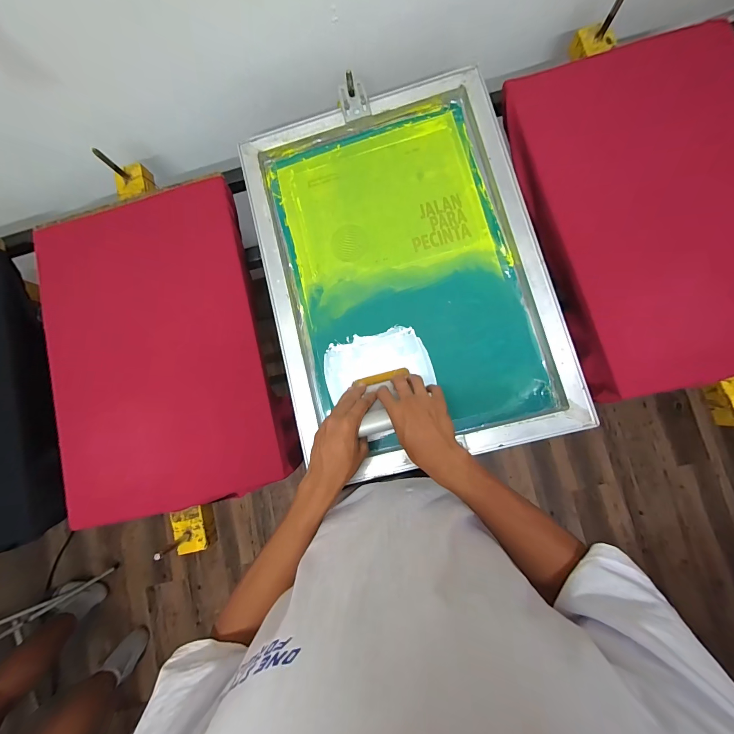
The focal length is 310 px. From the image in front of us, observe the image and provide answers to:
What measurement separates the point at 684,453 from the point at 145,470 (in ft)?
6.152

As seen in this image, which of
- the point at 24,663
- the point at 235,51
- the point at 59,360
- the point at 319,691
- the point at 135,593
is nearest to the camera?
the point at 319,691

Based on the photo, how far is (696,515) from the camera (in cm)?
127.2

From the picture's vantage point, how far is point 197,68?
674 mm

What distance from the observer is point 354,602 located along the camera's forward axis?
0.239m

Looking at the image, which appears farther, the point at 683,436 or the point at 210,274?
the point at 683,436

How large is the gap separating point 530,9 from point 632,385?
0.793 meters

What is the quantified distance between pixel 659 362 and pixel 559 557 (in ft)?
1.350

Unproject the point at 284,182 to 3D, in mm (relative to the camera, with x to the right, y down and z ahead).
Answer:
(-161, -362, 617)

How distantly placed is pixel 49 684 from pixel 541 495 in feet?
7.249

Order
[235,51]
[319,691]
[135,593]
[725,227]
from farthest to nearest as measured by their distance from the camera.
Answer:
[135,593] > [235,51] > [725,227] > [319,691]

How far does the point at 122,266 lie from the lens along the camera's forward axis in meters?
0.603

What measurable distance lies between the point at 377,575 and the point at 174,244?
2.120 ft

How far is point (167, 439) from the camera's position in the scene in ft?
2.013

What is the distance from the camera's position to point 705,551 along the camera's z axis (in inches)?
49.62

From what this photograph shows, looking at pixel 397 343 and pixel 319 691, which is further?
pixel 397 343

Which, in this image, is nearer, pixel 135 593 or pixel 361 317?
pixel 361 317

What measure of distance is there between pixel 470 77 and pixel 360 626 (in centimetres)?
81.5

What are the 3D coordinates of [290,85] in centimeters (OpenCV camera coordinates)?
(-17.5, -64.4, 71.7)

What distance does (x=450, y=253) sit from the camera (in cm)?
56.2

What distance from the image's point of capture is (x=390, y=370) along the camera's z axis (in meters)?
0.542

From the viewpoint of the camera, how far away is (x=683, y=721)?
0.174 meters

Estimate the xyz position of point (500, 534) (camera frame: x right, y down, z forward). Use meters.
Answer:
(0.154, 0.194, 0.363)
